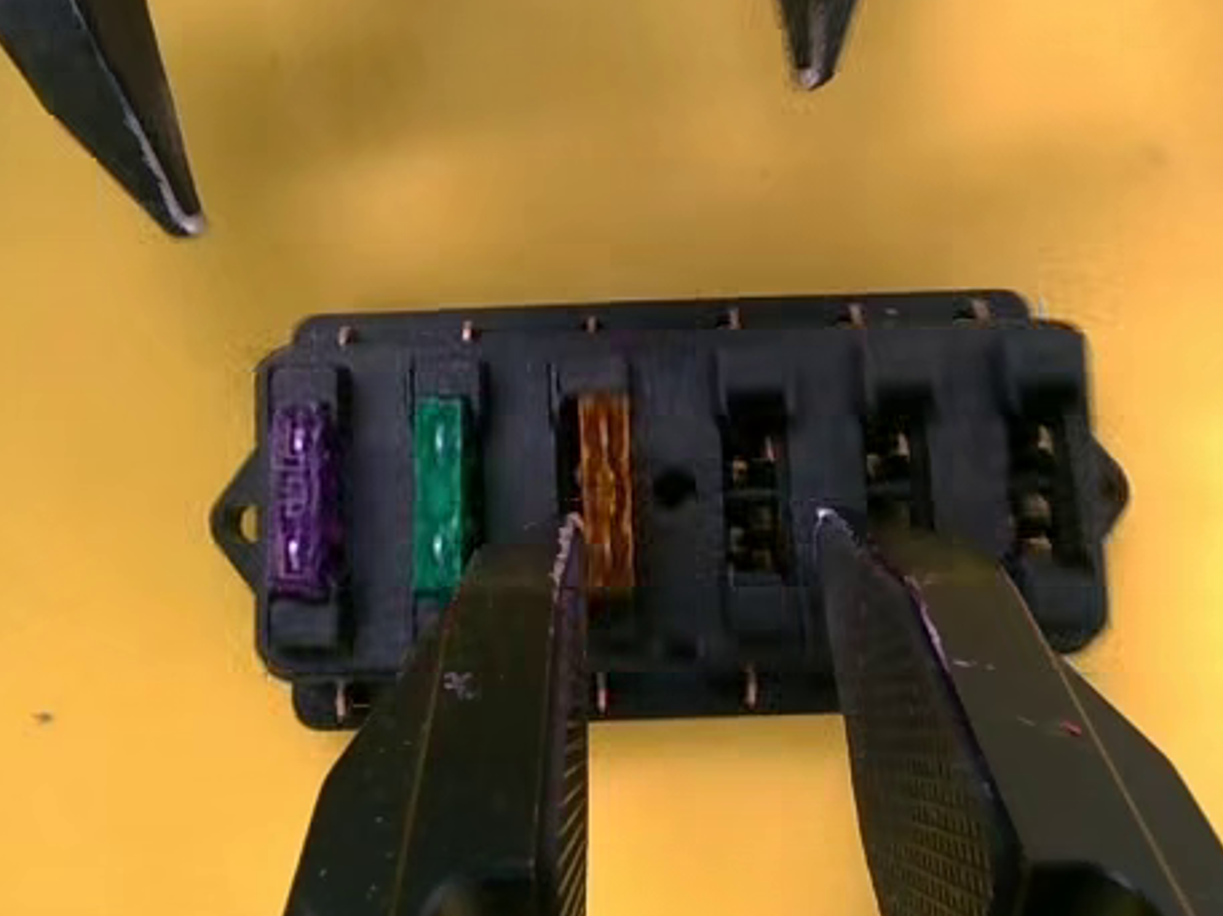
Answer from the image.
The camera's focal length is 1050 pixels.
After rotating the picture half a turn, is the purple fuse at x=303, y=558 on the left or right of the red fuse at x=606, y=451?
Right
The arm sets a ruler down so it separates the purple fuse at x=303, y=558 from the red fuse at x=606, y=451. Which side of the ruler is the purple fuse at x=303, y=558 on in the image, right or left?
Left
